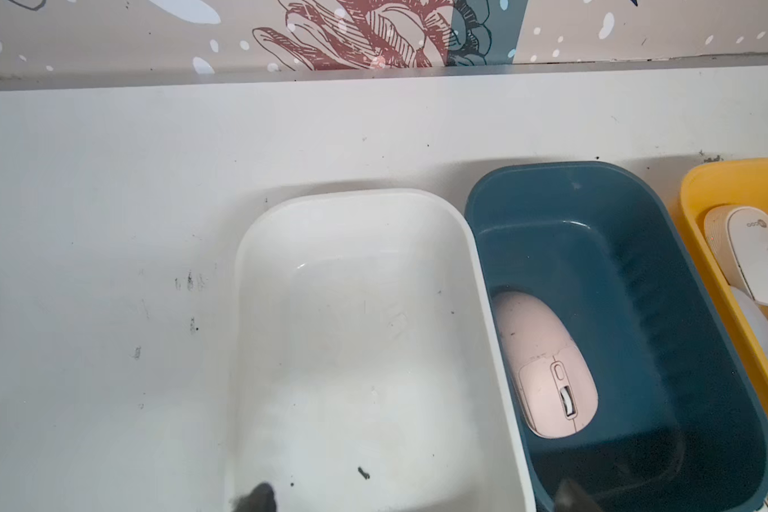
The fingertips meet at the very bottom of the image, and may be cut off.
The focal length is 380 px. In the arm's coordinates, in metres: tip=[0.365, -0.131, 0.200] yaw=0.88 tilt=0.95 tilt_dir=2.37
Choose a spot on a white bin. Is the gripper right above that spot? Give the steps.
White bin: at (355, 334)
Going straight down, the gripper lands at: (383, 496)
Offset right in the image ≈ -0.026 m
Offset up in the image ≈ 0.107 m
Image right, in the arm's axes = (cos(yaw), sin(yaw)) = (cos(0.88), sin(0.88)) = (0.637, 0.771)
Image up, in the arm's axes = (-sin(yaw), cos(yaw)) = (-0.771, 0.637)
Move = offset right × image right + offset up × image up = -0.026 × (0.637, 0.771) + 0.107 × (-0.771, 0.637) = (-0.099, 0.048) m
Target = tip + move = (0.365, -0.131) + (-0.099, 0.048) = (0.266, -0.083) m
Distance to move = √((-0.099)² + 0.048²) = 0.110 m
Lined up (within 0.02 m)? 0.110 ≥ 0.02, so no
